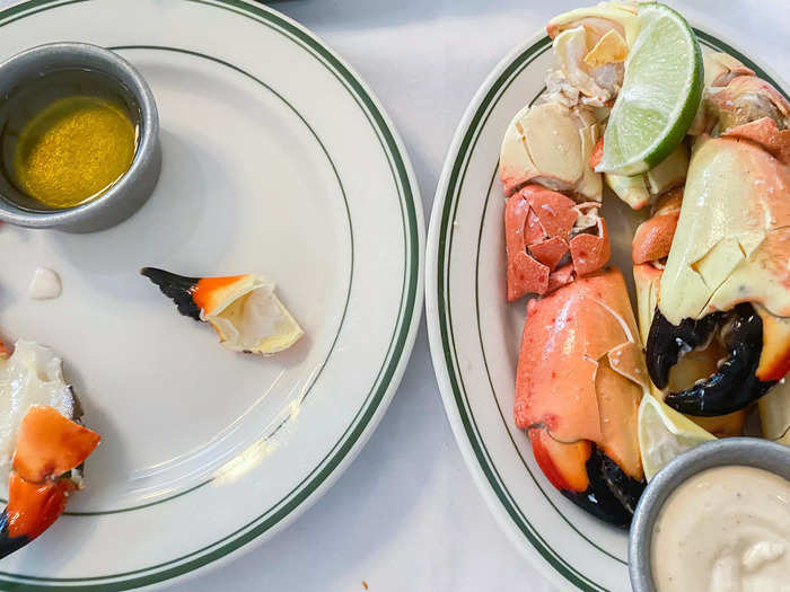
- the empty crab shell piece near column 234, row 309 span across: 3.1 cm
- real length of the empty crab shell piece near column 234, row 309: 7.4 cm
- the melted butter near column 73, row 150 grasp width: 5.8 cm
